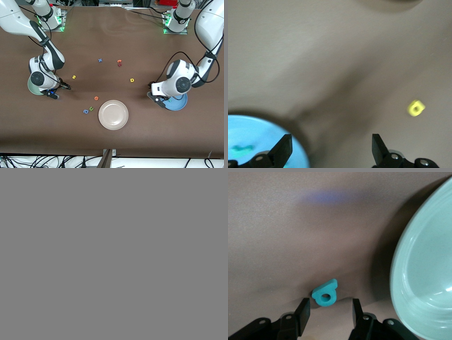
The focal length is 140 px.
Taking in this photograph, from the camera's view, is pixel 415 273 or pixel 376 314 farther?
pixel 376 314

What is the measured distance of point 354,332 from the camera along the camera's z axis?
0.090 meters

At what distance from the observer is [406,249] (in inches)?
5.08

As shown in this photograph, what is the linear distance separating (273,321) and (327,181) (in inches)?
6.70

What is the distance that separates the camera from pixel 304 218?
0.415 feet

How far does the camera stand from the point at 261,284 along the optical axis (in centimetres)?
14.8

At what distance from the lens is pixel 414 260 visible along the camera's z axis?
0.467ft

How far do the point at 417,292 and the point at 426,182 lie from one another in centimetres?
11.5

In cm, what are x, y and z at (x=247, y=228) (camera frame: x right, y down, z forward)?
(-8.8, -2.6, 12.7)

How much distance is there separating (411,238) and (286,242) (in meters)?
0.122

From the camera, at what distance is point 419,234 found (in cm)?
13.3

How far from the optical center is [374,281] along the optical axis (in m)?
0.154

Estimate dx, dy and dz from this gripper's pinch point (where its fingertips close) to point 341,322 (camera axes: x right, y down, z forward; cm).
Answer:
(1.2, 2.4, 0.9)

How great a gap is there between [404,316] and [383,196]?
0.409ft

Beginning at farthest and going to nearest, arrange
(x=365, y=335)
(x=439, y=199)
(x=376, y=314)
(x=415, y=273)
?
(x=376, y=314), (x=415, y=273), (x=439, y=199), (x=365, y=335)

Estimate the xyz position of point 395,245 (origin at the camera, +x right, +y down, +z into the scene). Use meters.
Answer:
(0.057, -0.012, 0.140)

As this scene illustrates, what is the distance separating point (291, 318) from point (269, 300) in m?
0.060

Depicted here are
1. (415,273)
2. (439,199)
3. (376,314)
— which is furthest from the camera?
(376,314)

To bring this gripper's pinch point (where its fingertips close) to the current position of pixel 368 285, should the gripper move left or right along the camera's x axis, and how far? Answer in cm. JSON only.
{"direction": "right", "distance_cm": 4.3}

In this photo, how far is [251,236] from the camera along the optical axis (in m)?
0.130

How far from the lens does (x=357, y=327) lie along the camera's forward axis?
0.330 feet

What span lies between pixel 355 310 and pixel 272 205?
4.86 inches

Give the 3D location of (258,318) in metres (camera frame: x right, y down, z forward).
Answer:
(-0.068, 0.052, 0.111)

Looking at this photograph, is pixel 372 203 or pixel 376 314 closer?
pixel 372 203

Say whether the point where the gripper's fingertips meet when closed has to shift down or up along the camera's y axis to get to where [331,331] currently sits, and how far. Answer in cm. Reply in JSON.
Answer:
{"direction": "down", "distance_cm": 4.0}

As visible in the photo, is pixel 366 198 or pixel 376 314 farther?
pixel 376 314

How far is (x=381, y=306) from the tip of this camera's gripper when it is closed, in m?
0.061
